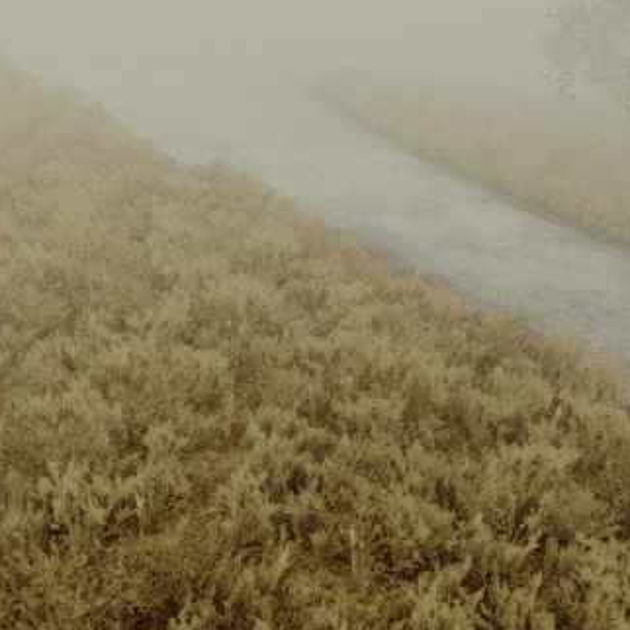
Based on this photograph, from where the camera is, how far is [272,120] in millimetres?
18164

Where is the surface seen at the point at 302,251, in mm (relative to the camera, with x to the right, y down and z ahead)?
(-119, -833, 8032)

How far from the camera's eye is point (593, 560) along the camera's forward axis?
13.0 ft

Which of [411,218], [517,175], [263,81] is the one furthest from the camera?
[263,81]

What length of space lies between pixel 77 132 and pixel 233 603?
9420 mm

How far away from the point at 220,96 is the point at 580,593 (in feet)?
64.5

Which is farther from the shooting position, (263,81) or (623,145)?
(263,81)

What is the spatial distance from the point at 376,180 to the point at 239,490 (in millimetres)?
10396

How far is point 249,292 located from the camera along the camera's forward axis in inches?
239

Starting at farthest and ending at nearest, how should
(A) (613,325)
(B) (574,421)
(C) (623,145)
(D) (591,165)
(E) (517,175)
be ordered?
(C) (623,145) > (D) (591,165) > (E) (517,175) > (A) (613,325) > (B) (574,421)

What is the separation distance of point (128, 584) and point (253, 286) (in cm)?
310

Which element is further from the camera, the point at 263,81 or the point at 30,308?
the point at 263,81

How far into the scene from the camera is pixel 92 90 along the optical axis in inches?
717

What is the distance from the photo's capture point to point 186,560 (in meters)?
3.43

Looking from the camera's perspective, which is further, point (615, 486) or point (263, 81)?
point (263, 81)

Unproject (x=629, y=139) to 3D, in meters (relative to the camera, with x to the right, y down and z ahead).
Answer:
(11.93, -6.67, 22.19)

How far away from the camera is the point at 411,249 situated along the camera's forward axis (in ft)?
31.8

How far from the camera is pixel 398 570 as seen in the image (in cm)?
376

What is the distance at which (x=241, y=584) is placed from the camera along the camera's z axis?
3.52 m

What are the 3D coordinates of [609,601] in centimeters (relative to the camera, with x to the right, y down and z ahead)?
(165, 158, 337)
